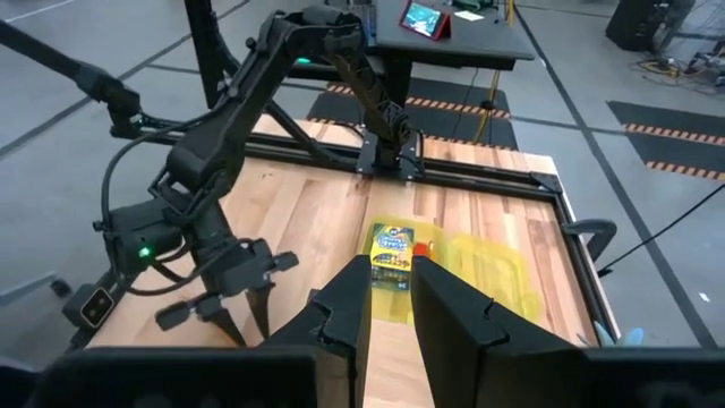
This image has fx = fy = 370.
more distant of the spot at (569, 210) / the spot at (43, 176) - The spot at (43, 176).
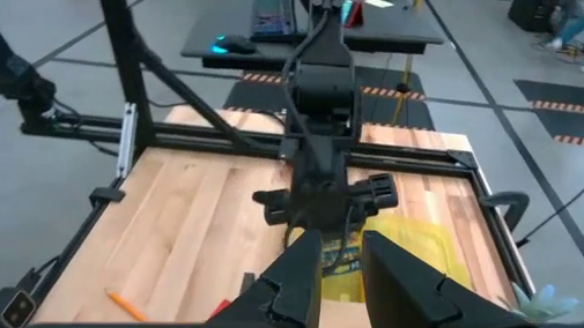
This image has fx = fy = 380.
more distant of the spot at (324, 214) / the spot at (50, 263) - The spot at (50, 263).
